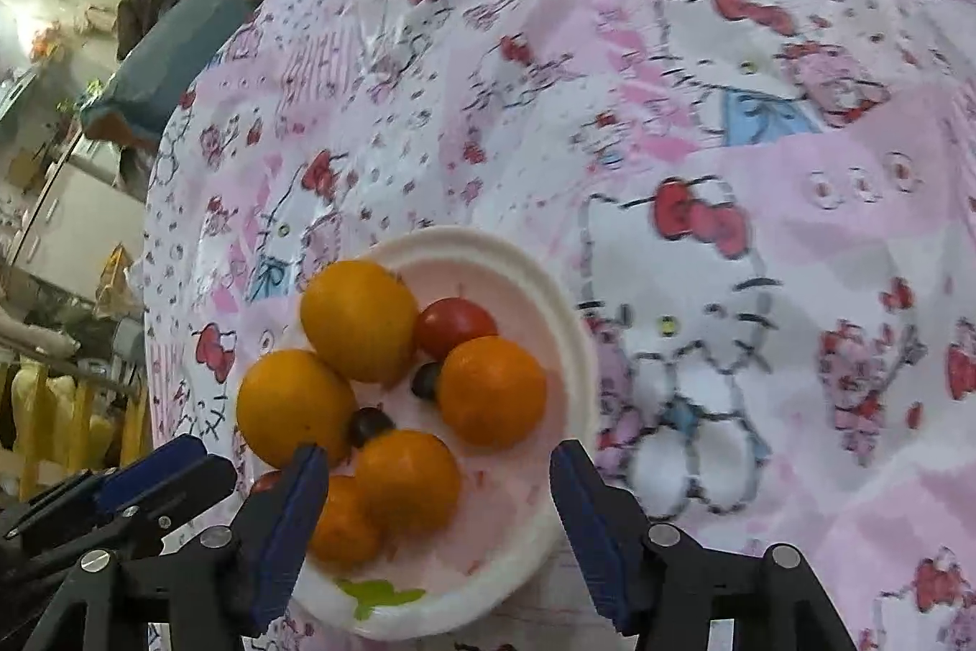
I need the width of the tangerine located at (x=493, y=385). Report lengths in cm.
roughly 4.2 cm
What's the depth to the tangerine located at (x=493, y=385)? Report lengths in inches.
roughly 6.3 in
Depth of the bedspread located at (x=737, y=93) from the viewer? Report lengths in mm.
roughly 152 mm
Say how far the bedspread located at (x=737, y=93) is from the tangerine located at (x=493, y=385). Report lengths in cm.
roughly 18.2 cm
